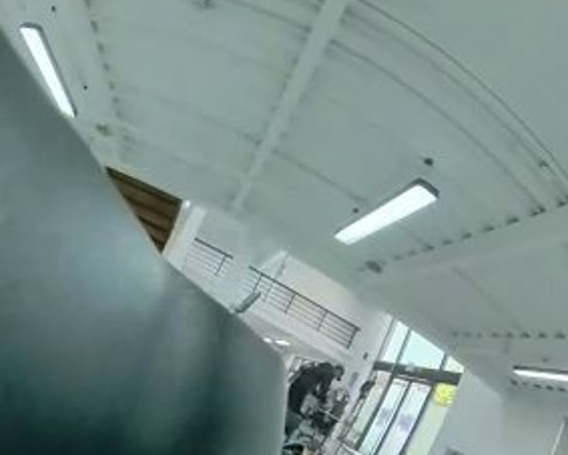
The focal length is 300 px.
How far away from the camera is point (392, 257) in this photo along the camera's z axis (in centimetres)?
394.8

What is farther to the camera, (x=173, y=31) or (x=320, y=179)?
(x=320, y=179)

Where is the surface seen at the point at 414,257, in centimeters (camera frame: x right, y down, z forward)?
(146.5, 28.9, 361.1)

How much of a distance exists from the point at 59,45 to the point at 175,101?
4.179ft

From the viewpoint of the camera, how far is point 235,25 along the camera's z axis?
1957 mm

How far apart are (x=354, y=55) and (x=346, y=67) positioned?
110mm

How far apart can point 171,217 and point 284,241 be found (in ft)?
5.88

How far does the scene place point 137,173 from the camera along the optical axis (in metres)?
3.93

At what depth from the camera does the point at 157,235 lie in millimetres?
4774

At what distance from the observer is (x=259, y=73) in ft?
7.52

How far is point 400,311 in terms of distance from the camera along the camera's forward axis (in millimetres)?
4802

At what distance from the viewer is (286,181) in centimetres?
345.4

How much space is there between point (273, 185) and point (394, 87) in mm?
1832

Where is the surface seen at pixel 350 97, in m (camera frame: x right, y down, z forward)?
(0.484, -0.890, 2.236)

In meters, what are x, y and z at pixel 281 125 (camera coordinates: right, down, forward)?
(0.010, -0.797, 2.510)

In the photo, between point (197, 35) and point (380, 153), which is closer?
point (197, 35)

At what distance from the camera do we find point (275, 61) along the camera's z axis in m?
2.16

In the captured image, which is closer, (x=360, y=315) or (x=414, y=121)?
(x=414, y=121)

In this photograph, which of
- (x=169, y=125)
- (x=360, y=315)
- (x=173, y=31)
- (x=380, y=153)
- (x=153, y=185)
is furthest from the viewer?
(x=360, y=315)

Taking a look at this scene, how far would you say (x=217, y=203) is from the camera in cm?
414.0

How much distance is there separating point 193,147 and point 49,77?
169.1 cm

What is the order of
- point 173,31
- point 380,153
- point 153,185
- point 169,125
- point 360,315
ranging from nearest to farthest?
point 173,31 < point 380,153 < point 169,125 < point 153,185 < point 360,315

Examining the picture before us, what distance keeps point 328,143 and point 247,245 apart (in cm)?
186.7
